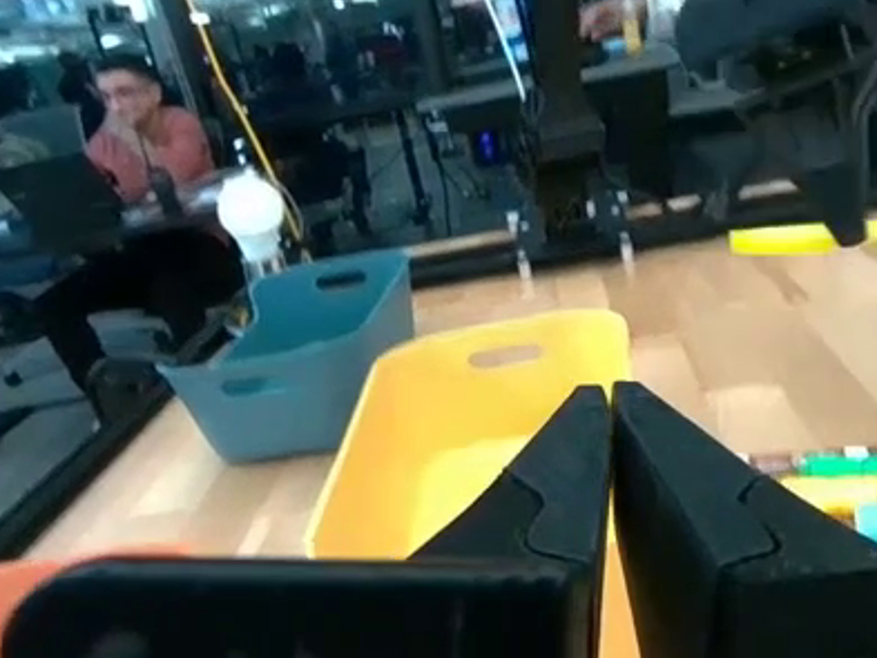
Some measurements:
Sideways adjustment for the yellow marker at (793, 239)?
Options: 10.1 cm to the left | 10.1 cm to the right
10.1 cm to the right

how far r the fingers from the yellow bin at (465, 386)
Options: 33.7 cm | 18.6 cm
33.7 cm

is the gripper right of the teal bin at (273, 395)
Options: No | Yes
Yes

